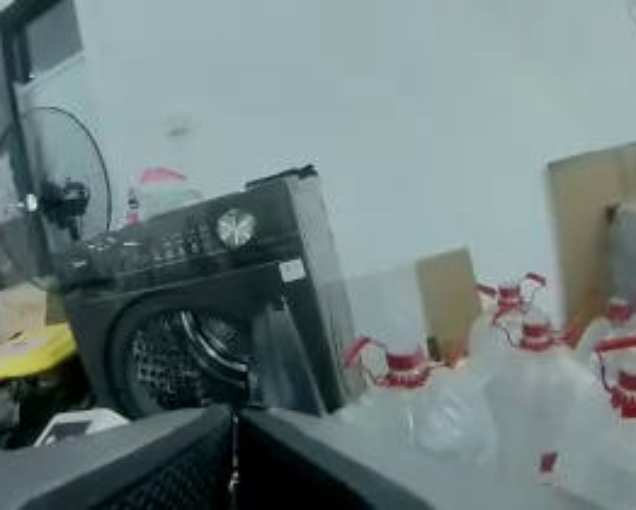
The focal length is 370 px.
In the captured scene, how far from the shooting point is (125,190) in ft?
4.94

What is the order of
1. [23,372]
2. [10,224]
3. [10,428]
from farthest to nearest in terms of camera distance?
[10,224] > [23,372] > [10,428]

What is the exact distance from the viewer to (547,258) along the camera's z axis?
1.39 metres

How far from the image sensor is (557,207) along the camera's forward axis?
4.372 ft

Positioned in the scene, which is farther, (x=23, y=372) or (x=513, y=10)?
(x=513, y=10)

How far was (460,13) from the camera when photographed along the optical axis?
122.5 cm

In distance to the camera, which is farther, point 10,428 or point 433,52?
point 433,52

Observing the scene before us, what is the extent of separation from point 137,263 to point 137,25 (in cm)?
130.0

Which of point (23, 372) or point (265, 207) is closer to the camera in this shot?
point (265, 207)

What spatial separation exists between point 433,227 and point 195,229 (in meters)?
1.01

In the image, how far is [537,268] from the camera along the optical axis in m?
1.41

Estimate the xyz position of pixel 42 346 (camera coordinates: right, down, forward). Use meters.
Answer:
(-0.851, 0.308, 0.952)

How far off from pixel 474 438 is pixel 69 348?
1.08m

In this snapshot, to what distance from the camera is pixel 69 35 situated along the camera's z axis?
1731 mm

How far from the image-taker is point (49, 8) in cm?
170.4

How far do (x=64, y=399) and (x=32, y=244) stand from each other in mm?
1590

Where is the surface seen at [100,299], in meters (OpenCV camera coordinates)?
(-0.475, 0.108, 0.725)

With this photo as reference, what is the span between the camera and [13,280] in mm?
2071

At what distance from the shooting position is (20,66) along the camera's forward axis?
1.79 meters

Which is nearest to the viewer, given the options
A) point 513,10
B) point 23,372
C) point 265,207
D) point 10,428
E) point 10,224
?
point 265,207

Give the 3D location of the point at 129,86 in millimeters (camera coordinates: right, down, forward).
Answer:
(-821, -754, 1395)

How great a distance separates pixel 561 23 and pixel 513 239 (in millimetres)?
869

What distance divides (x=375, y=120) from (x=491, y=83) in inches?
18.38
